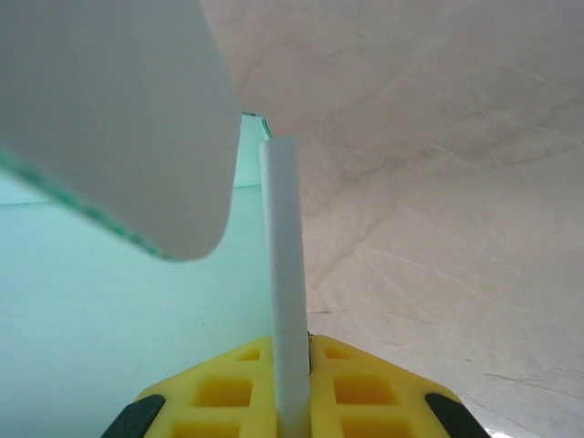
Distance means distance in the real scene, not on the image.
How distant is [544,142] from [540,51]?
0.039 m

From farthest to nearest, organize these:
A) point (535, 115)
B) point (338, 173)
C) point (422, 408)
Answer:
point (338, 173), point (535, 115), point (422, 408)

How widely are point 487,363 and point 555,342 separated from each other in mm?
30

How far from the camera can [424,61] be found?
7.08 inches

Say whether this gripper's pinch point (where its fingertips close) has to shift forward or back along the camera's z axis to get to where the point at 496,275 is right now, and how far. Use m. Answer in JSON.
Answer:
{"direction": "forward", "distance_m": 0.071}

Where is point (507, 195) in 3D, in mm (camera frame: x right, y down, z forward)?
(99, -11, 160)

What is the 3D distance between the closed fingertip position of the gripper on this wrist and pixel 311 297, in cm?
13.3

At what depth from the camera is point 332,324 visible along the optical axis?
0.713ft

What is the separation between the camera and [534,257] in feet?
0.507

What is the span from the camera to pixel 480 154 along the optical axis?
0.166 metres

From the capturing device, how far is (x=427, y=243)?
0.597ft

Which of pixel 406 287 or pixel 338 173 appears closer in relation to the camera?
pixel 406 287

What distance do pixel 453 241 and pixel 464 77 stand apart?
0.079m

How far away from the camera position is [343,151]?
20.9 cm

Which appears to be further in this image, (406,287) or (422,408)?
(406,287)

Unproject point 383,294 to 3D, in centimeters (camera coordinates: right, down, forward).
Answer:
(5.3, 4.1, 19.7)

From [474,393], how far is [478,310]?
0.041m

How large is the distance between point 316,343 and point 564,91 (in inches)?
5.88

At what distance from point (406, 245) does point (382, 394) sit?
0.130 m

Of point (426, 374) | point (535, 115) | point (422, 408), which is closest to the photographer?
point (422, 408)

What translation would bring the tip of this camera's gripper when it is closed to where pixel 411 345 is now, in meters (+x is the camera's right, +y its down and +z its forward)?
(0.064, 0.031, 0.096)

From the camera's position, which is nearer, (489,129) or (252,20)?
(489,129)

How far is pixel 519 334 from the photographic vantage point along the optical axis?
0.159 m

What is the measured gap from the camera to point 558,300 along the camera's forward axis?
150mm

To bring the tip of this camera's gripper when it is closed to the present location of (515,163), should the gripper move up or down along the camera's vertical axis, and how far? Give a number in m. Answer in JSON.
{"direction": "up", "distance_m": 0.060}

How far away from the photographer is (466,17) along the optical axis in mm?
167

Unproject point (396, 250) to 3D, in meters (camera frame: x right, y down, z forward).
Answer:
(0.058, 0.016, 0.192)
